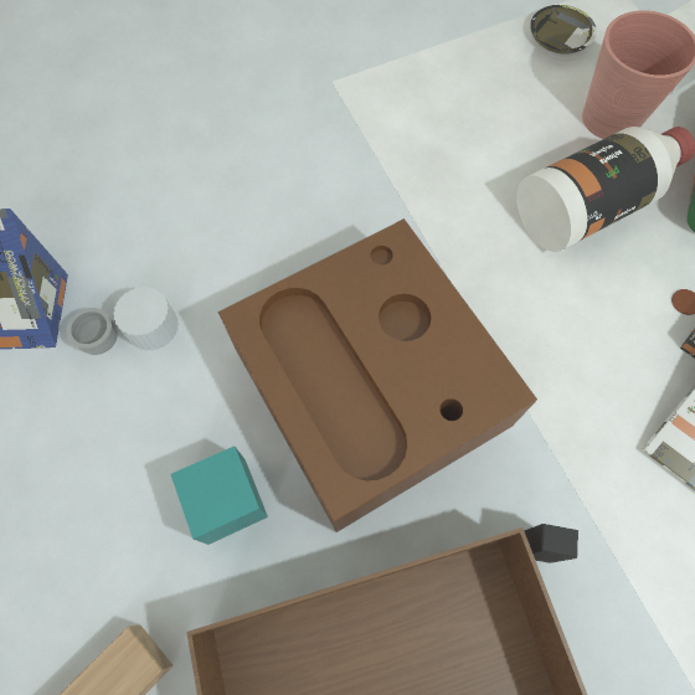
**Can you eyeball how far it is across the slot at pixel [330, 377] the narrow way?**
roughly 4.6cm

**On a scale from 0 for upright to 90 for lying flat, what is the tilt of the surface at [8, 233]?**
roughly 36 deg

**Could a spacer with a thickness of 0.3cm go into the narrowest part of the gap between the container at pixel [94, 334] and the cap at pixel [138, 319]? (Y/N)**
Y

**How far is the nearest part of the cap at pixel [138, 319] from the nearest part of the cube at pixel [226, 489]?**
roughly 10.7cm

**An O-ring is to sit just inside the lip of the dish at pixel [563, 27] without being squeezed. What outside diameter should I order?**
roughly 5.5cm

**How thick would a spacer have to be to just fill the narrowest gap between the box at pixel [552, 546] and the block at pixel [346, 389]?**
roughly 6.2cm

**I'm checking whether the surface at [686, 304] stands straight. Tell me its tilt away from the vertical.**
roughly 90 deg

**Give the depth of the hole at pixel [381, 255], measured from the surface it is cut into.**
roughly 0.6cm

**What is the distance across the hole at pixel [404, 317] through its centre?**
roughly 3.4cm

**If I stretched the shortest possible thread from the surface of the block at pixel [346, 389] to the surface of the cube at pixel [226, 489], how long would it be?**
roughly 3.1cm

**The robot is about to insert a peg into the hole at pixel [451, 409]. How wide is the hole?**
roughly 1.4cm

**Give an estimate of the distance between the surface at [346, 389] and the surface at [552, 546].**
roughly 15.4cm

